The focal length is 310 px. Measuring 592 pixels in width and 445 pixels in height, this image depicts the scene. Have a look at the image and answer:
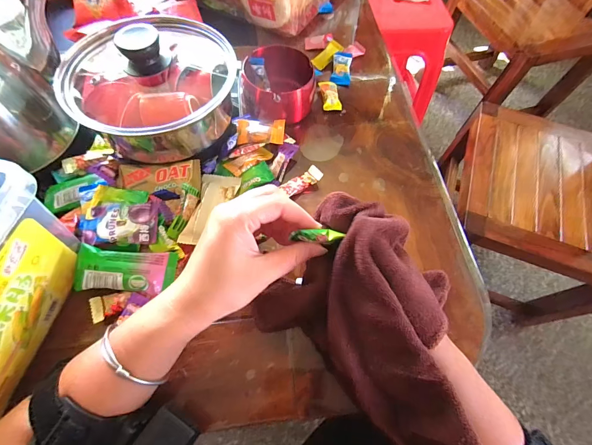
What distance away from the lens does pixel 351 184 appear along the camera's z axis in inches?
14.13

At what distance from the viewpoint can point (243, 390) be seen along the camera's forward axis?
0.853 ft

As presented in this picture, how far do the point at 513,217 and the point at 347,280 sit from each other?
688mm

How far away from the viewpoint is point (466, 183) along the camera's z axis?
2.565 feet

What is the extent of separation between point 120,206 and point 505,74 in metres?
1.348

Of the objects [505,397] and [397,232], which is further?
[505,397]

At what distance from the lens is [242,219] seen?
0.212 metres

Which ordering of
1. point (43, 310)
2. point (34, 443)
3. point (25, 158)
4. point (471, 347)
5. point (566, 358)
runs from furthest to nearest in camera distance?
1. point (566, 358)
2. point (25, 158)
3. point (471, 347)
4. point (43, 310)
5. point (34, 443)

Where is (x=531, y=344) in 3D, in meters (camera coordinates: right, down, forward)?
(0.783, 0.403, 1.041)

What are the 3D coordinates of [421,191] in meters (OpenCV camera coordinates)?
(0.144, -0.035, 0.360)

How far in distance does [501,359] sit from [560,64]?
5.013 feet

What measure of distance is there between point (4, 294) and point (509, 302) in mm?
1259

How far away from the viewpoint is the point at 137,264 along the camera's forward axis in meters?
0.274

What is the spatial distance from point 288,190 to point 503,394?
40.59 inches

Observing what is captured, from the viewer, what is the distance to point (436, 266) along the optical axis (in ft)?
1.044

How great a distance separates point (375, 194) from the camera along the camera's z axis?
353 mm

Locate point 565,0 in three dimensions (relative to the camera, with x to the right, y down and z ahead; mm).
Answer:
(1048, -860, 1216)

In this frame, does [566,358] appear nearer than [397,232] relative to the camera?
No

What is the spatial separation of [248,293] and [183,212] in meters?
0.120

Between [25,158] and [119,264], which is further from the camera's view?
[25,158]

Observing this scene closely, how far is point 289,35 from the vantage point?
1.508ft

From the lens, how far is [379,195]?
13.88 inches

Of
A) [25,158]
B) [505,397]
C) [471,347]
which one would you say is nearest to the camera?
[471,347]
